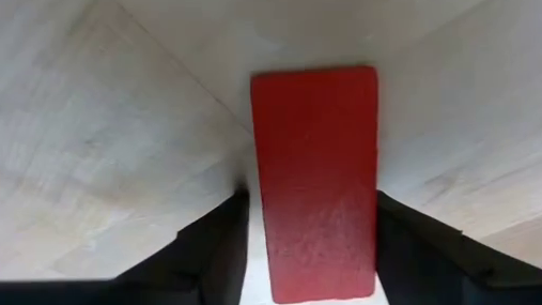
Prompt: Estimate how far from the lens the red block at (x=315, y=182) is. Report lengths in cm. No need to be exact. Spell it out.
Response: Eight centimetres.

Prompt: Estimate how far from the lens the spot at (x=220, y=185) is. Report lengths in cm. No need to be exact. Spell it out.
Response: Ten centimetres.

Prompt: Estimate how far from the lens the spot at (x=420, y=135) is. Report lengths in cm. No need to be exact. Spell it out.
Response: Nine centimetres.

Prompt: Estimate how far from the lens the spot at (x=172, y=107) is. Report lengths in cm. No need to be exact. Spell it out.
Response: Eight centimetres.

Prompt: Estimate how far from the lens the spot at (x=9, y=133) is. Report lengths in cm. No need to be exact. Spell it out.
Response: Eight centimetres.

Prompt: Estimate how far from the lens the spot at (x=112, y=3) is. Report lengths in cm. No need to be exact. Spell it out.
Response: Six centimetres.

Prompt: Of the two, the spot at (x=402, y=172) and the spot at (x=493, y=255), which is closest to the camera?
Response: The spot at (x=493, y=255).

